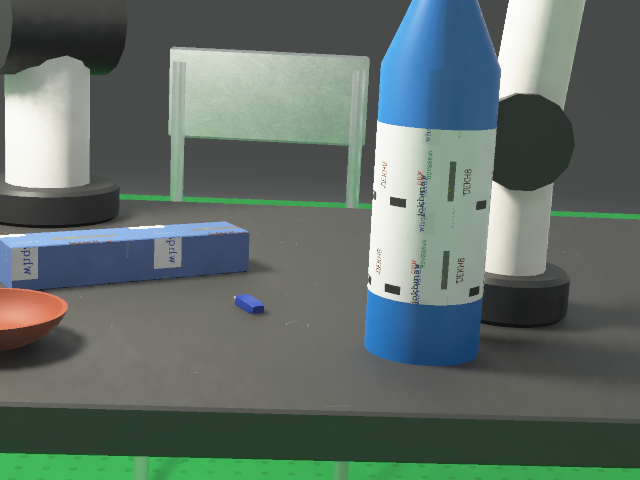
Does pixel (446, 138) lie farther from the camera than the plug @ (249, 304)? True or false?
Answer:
False.
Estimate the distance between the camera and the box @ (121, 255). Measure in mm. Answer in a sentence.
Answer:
It's 843mm away.
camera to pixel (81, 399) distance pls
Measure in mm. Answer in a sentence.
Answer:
It's 596mm away.
